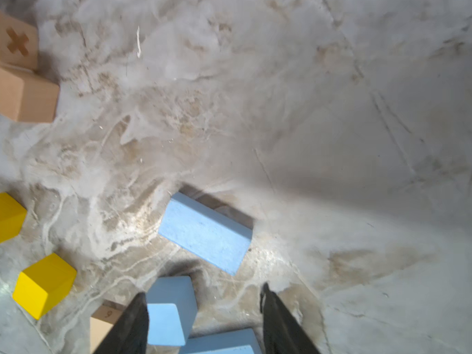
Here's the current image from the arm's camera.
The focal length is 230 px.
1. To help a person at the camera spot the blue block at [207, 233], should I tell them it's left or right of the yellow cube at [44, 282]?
right
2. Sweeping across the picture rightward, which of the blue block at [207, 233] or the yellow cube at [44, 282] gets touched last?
the blue block
